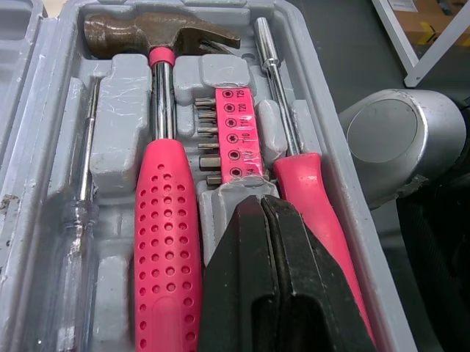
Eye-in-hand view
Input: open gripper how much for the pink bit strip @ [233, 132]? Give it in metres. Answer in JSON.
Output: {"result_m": 0.015}
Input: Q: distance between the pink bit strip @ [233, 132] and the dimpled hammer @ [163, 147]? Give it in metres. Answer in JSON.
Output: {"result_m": 0.027}
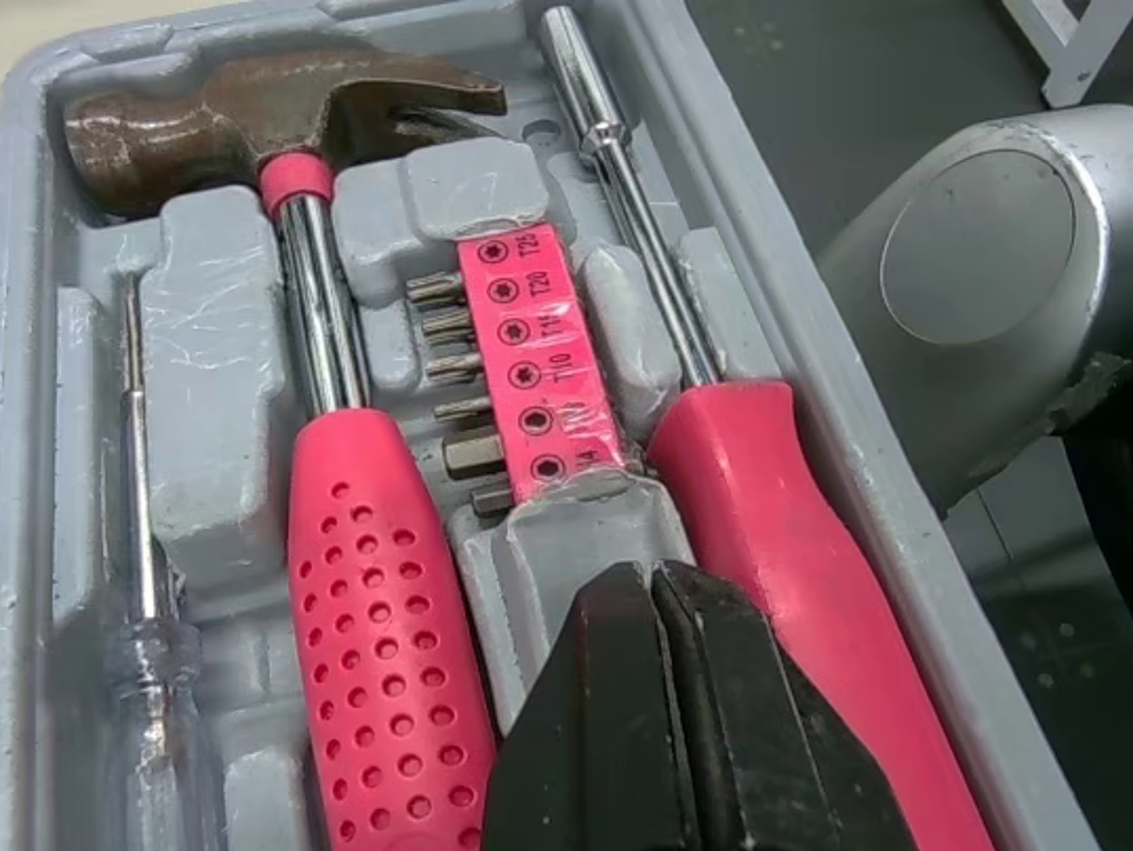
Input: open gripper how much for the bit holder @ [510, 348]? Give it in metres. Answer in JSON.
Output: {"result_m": 0.016}
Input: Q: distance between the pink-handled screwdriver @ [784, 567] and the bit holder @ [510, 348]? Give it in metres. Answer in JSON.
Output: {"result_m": 0.049}
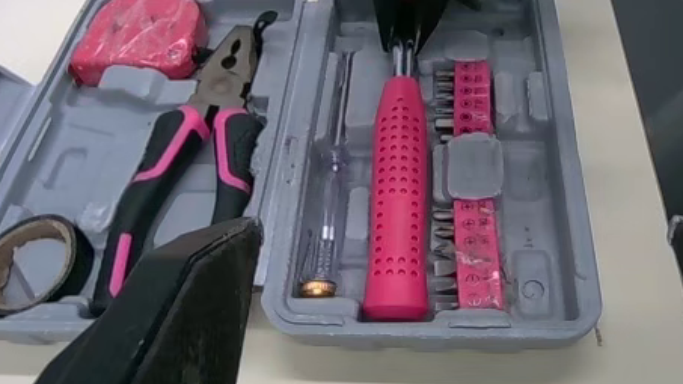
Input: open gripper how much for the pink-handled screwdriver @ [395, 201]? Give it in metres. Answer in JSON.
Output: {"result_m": 0.022}
